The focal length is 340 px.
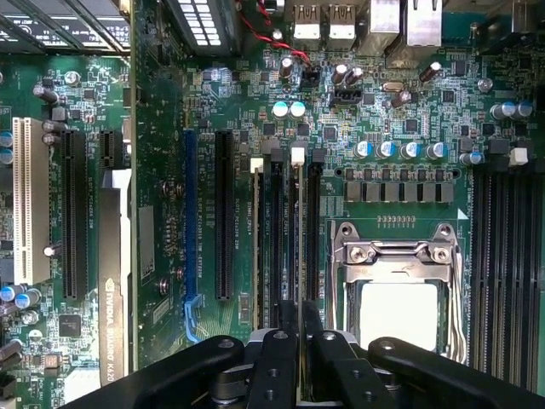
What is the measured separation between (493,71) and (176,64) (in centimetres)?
17.3

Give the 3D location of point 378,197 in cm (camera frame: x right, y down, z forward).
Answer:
(5.8, -0.6, 18.2)

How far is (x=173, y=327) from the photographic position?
156 mm

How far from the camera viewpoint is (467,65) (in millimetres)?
186

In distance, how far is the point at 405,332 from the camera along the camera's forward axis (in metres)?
0.183

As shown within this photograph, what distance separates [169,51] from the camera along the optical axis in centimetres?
14.7

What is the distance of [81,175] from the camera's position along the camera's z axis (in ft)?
0.595

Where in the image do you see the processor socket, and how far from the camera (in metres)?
(396, 281), 0.183 metres

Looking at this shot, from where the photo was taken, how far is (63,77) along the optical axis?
182mm

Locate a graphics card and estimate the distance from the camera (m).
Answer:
(115,281), 0.116 m

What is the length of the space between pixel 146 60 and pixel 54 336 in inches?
6.32

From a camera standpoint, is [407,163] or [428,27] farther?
[407,163]

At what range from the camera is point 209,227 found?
18.5 centimetres

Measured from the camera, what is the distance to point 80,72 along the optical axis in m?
0.183

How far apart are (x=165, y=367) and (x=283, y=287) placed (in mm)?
102

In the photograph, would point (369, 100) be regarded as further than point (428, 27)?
Yes

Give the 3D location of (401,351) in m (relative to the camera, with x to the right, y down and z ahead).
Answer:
(0.039, 0.043, 0.100)

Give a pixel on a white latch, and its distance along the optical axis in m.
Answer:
[297, 154], 0.167 m

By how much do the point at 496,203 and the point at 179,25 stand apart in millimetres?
189

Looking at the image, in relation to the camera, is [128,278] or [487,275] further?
[487,275]
